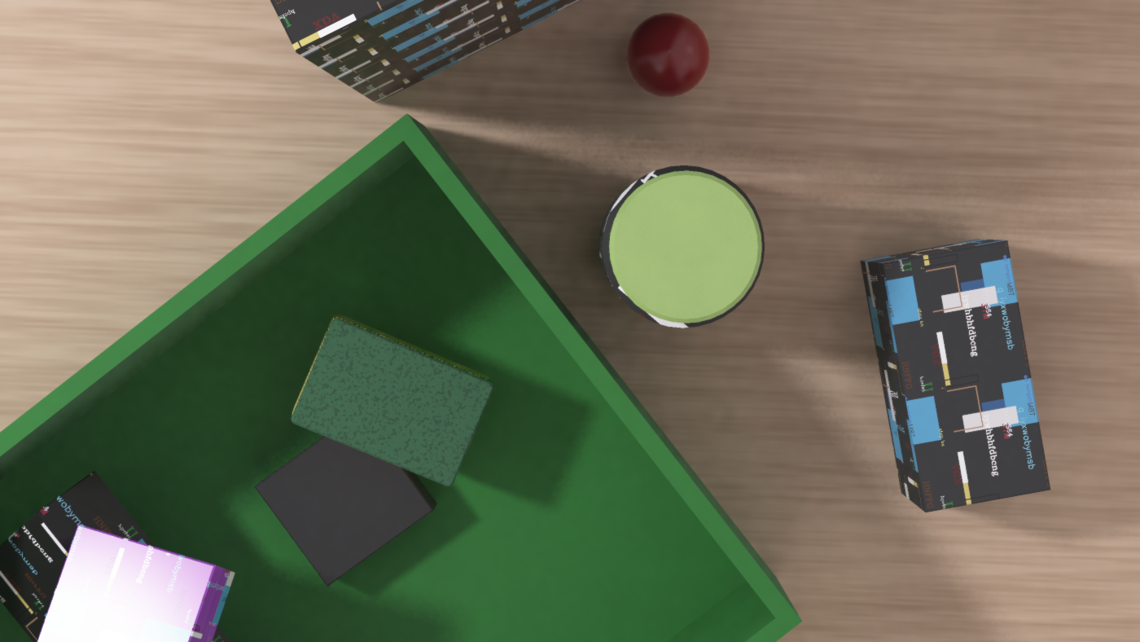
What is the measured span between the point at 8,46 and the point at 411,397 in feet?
0.937

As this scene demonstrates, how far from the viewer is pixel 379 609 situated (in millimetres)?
1065

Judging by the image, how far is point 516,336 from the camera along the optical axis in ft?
3.472

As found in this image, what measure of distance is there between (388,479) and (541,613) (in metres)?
0.111

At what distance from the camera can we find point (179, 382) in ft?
3.476

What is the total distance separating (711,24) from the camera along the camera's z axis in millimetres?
1054

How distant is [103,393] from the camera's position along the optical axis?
1.027 meters

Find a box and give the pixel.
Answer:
[955,374]

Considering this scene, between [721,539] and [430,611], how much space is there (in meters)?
0.194

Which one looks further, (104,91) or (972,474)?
(104,91)

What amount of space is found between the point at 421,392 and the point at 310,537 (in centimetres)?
10.2

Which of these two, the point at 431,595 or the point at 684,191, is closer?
the point at 684,191

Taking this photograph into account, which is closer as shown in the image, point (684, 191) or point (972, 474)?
point (684, 191)

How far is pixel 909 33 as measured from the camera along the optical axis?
105.4 centimetres

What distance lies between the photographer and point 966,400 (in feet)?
3.242

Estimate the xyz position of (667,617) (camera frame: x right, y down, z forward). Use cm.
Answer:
(5.1, 15.6, 106.5)

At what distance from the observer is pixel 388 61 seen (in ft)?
2.980

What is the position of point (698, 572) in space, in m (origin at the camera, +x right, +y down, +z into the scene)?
(0.067, 0.132, 1.064)
